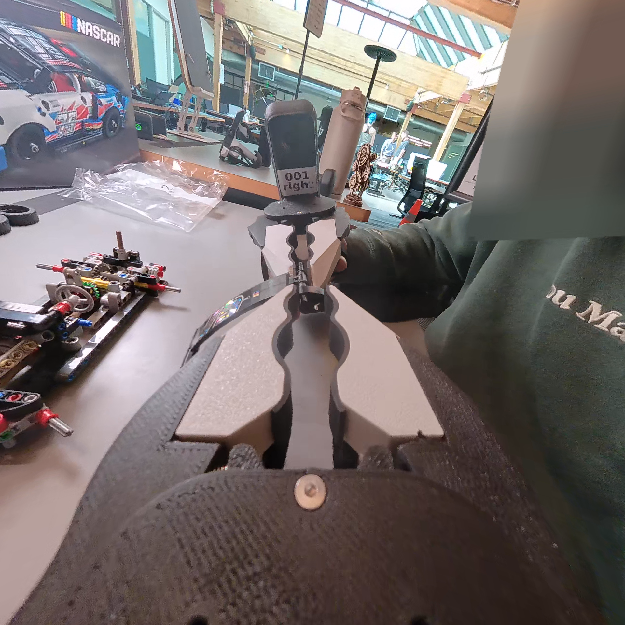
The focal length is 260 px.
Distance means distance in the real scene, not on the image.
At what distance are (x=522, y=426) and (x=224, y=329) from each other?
0.25 m

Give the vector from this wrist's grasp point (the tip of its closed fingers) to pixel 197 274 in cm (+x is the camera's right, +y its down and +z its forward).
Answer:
(-15.4, -3.6, 19.8)

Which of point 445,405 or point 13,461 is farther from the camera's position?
point 13,461

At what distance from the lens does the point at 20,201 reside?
1.295 ft

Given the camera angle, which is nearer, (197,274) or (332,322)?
(332,322)

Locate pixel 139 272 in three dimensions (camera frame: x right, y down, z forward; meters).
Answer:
(-0.183, -0.042, 0.277)

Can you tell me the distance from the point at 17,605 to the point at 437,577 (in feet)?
0.58

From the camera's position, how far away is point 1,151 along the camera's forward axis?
390 millimetres

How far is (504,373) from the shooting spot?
23.8cm

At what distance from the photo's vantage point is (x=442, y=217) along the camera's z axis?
0.40 meters

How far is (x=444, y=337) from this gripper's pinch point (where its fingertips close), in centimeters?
22.4

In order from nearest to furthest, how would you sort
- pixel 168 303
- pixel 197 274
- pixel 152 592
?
1. pixel 152 592
2. pixel 168 303
3. pixel 197 274

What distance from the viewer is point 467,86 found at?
5.00 m

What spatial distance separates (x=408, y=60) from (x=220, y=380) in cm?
704.5

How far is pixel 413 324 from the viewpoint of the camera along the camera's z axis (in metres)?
0.39

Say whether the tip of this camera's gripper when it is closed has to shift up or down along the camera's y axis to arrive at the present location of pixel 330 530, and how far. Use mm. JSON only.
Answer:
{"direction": "down", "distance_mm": 52}

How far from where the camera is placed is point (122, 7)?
11.926 ft

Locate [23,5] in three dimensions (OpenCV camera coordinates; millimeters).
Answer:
(-396, -421, 359)

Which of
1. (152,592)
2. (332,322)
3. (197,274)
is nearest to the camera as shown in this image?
(152,592)

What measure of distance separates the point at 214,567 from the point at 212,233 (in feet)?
1.65

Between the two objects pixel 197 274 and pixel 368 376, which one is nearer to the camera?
pixel 368 376

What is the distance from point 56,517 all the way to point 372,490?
178mm

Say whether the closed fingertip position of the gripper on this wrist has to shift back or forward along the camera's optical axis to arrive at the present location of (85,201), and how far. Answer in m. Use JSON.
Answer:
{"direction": "forward", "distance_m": 0.298}

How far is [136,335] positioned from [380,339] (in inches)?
9.37

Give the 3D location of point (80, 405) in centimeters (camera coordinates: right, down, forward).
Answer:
(-15.9, 6.4, 18.0)

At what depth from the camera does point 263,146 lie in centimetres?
85.4

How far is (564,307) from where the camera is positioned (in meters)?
0.21
